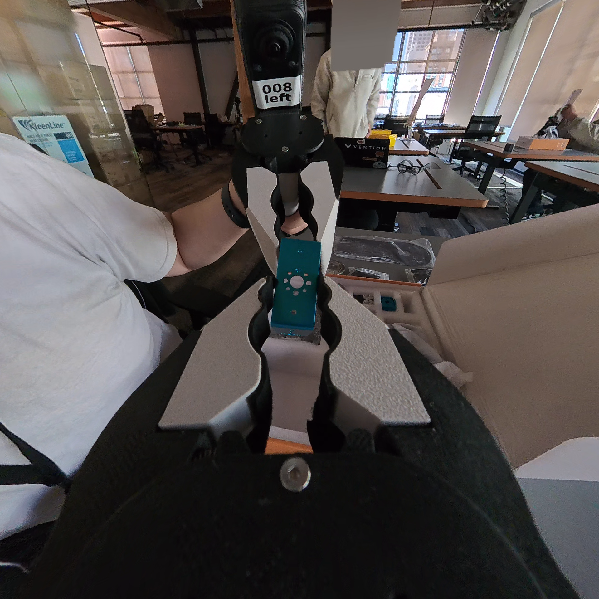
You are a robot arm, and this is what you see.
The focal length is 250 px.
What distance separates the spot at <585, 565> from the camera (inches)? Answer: 9.6 in
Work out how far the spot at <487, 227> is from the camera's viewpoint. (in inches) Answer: 110.5 in
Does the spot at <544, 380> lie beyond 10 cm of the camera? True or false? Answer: true
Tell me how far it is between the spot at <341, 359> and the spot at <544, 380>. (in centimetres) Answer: 33.5 cm
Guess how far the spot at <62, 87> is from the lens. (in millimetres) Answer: 1937 mm
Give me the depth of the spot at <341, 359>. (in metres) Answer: 0.081 m
